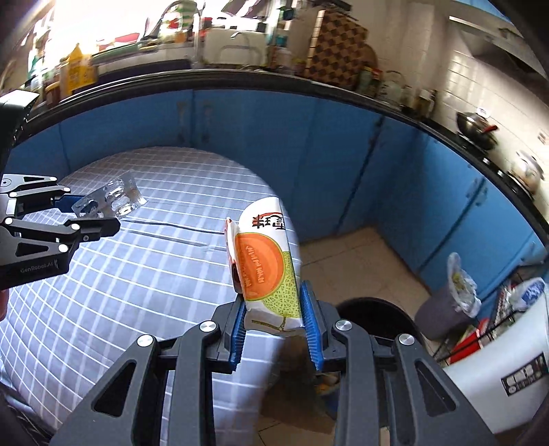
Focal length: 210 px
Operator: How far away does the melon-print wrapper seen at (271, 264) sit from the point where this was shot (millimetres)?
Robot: 111 millimetres
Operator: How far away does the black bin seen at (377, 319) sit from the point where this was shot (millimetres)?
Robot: 337 millimetres
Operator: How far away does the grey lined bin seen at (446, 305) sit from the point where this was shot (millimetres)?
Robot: 676 millimetres
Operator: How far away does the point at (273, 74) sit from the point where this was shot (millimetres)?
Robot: 484 millimetres
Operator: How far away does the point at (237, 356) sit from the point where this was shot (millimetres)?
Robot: 72 millimetres
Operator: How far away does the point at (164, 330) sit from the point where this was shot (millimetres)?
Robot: 172 millimetres
